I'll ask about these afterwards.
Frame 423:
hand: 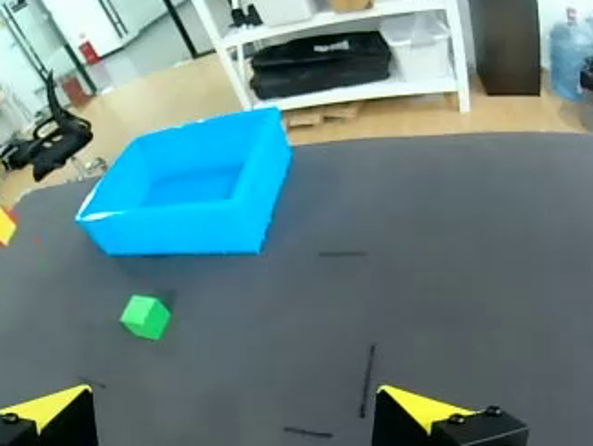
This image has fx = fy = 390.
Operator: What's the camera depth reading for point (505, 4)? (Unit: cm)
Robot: 135.9
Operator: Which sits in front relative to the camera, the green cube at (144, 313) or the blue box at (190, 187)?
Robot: green cube
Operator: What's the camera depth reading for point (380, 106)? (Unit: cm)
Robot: 189.1
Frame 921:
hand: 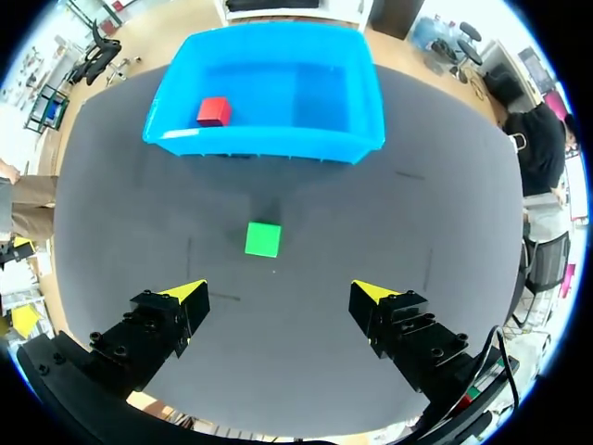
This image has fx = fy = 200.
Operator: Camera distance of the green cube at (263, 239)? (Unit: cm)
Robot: 17.9
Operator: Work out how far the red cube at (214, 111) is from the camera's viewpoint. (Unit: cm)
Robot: 18.5
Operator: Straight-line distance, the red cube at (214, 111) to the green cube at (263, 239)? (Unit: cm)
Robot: 14.8
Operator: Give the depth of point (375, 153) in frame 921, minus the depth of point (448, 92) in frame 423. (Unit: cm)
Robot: -162.3
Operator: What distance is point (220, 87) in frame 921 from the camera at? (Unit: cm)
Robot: 21.4
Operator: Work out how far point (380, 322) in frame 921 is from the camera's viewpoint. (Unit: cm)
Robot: 7.0
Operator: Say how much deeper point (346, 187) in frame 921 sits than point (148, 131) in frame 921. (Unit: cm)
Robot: 6.1
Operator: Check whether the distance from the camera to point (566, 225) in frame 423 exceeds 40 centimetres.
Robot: no
